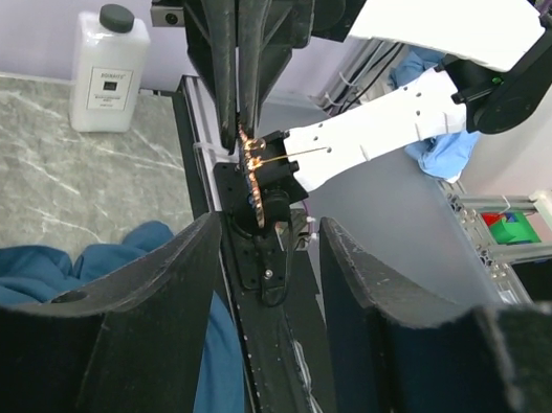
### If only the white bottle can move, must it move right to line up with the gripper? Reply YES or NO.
YES

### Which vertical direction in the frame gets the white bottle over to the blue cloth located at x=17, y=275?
Down

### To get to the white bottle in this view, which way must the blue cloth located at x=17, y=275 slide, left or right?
Right

